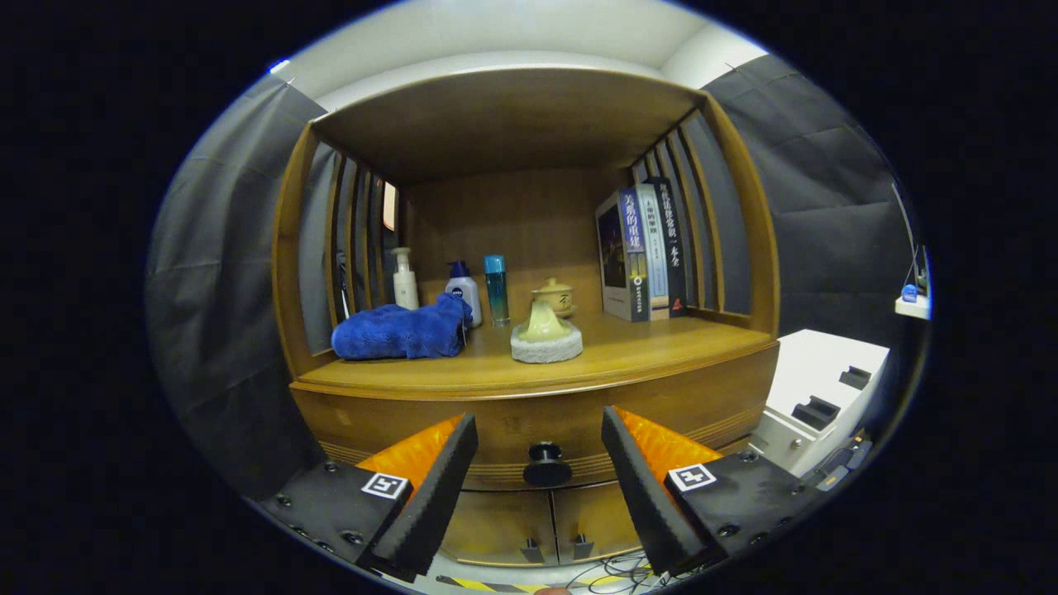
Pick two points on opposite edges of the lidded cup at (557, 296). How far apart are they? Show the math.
Actual size ~ 7.8 cm
Edges: (541, 286), (575, 308)
Size in pixels = sqrt((575 - 541)**2 + (308 - 286)**2) = 40 px
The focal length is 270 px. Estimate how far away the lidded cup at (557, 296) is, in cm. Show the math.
Distance from the camera = focal length * actual size / size in pixels = 270 * 7.8 / 40 = 52.6 cm
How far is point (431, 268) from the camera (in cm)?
57.5
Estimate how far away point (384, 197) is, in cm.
47.9
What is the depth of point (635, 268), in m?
0.398
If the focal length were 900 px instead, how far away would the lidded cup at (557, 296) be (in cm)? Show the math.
Distance from the camera = focal length * actual size / size in pixels = 900 * 7.8 / 40 = 175.5 cm
